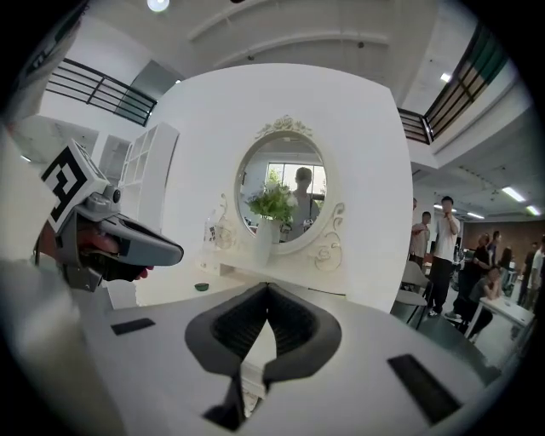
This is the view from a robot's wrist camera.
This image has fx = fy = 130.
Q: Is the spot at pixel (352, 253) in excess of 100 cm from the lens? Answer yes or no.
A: no
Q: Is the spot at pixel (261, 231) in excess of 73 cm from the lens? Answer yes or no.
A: no
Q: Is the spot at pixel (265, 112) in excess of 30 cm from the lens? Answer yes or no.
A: yes
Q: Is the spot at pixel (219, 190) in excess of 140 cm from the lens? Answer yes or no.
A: no
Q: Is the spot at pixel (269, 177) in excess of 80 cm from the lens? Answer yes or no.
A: no
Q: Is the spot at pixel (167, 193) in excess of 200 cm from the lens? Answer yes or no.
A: no
